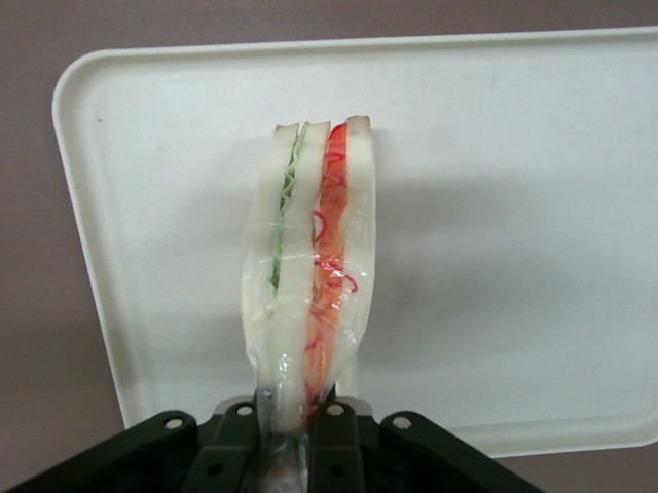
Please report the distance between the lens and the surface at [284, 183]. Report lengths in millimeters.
172 mm
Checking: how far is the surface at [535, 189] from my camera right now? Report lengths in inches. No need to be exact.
9 in
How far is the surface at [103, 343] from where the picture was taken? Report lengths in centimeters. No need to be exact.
25 cm
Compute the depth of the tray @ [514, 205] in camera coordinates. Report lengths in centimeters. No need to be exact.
24 cm
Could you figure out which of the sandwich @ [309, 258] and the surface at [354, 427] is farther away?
the sandwich @ [309, 258]
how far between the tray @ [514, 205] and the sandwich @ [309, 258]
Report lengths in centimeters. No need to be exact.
15 cm
